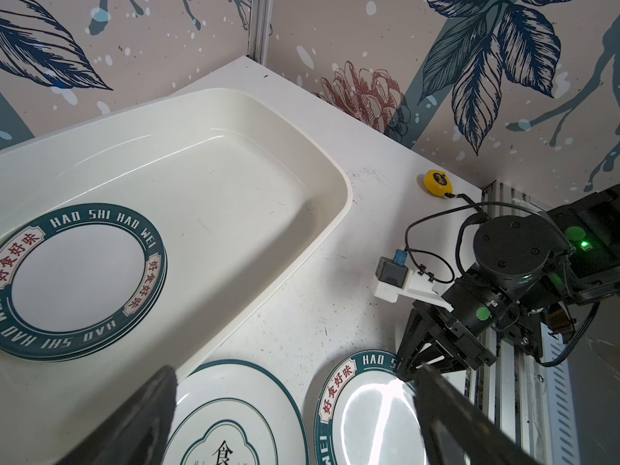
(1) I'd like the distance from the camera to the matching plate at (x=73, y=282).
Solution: The range from the camera to the matching plate at (x=73, y=282) is 29.7 cm.
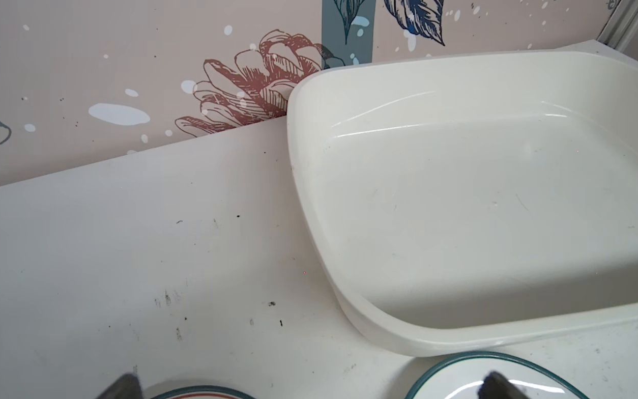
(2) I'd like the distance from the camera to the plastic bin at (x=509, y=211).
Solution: The range from the camera to the plastic bin at (x=509, y=211) is 39.5 cm.
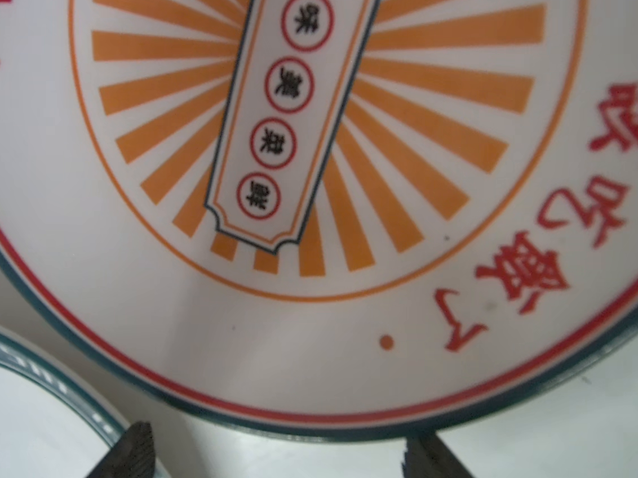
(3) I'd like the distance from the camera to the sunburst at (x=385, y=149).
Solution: The range from the camera to the sunburst at (x=385, y=149) is 8.7 cm.
